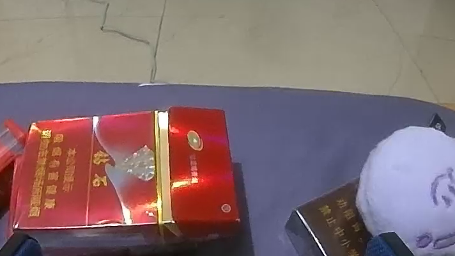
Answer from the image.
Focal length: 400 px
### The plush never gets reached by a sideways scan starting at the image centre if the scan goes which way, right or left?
left

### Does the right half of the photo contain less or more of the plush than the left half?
more

